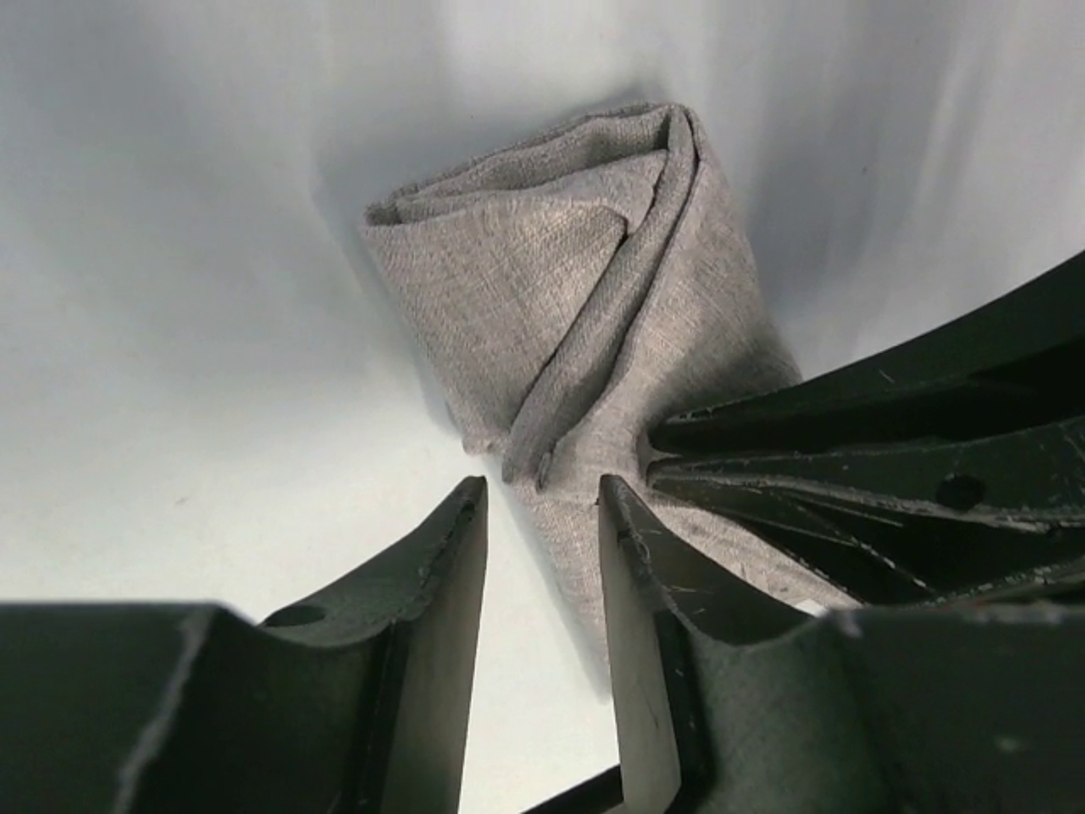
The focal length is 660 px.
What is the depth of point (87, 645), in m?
0.033
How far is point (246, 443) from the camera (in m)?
0.157
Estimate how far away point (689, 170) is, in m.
0.145
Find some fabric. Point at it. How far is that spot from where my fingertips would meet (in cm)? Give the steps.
Where the fingertips would meet: pixel (538, 482), depth ~ 14.9 cm
Fabric: pixel (570, 275), depth ~ 13.9 cm
Ahead = object depth - fingertip depth = 13.9 - 14.9 = -1.0 cm
Right of the fingertips ~ 0.7 cm
Down from the fingertips ~ -4.5 cm
Straight-line distance = sqrt(ahead**2 + right**2 + down**2) = sqrt((-1.0)**2 + 0.7**2 + (-4.5)**2) = 4.7 cm
